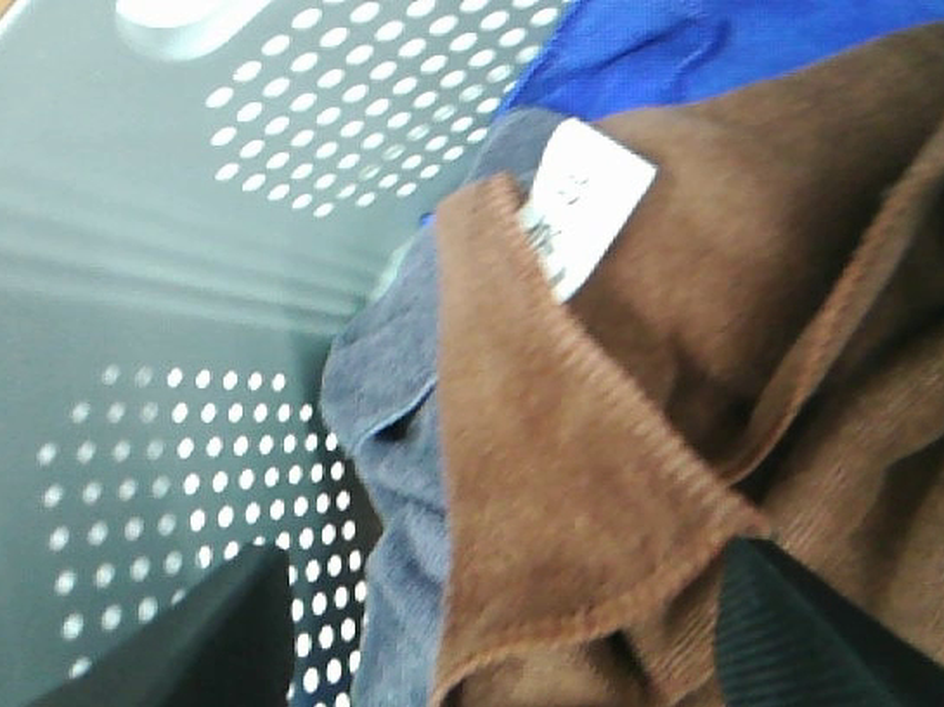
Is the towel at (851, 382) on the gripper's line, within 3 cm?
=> no
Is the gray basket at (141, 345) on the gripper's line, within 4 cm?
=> no
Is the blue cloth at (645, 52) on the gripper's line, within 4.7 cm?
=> no
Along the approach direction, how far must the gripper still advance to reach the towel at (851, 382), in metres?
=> 0.043
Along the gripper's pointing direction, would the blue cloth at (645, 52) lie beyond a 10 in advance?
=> no
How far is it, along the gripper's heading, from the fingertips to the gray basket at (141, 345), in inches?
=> 5.0
